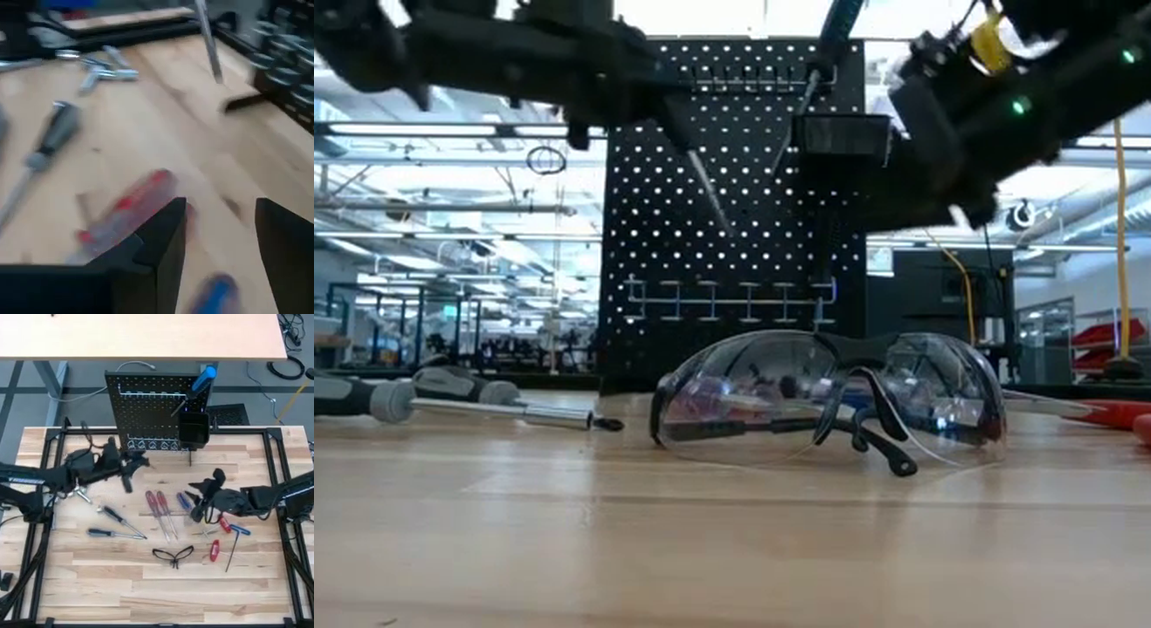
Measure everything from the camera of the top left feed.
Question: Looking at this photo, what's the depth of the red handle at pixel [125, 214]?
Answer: ~0.240 m.

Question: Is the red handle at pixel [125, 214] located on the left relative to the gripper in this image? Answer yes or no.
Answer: Yes.

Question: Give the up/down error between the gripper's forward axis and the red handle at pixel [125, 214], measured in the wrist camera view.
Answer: 0.074 m down.

